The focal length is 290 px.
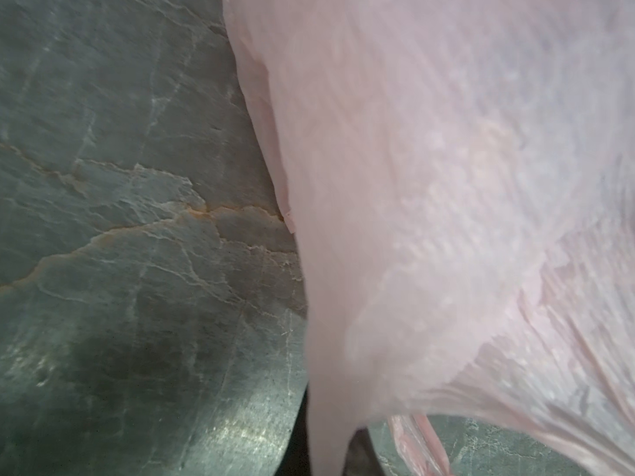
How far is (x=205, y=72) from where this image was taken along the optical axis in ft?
0.380

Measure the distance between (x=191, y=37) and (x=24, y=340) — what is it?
0.112 metres

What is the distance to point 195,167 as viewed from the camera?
0.377 ft

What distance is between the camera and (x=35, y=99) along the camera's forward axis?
95 millimetres

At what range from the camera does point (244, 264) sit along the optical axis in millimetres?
123

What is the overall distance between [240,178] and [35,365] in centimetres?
8.5

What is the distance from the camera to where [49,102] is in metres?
0.096

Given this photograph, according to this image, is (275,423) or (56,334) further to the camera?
(275,423)

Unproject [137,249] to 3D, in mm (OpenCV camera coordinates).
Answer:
(-63, 4, 107)

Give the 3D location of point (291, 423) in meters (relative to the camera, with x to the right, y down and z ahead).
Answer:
(-0.011, 0.074, 0.131)

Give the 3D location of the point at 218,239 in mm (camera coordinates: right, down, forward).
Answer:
(-39, 0, 118)

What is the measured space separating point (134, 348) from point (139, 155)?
0.064 meters

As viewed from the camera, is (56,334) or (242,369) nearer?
(56,334)

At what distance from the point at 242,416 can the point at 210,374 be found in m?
0.021

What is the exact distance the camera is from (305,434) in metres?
0.077

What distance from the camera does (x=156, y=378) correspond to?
110mm

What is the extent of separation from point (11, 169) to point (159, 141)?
0.136 feet

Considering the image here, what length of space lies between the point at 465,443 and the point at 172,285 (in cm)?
18.3

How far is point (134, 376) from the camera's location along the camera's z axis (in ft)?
0.351

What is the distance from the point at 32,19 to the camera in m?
0.094
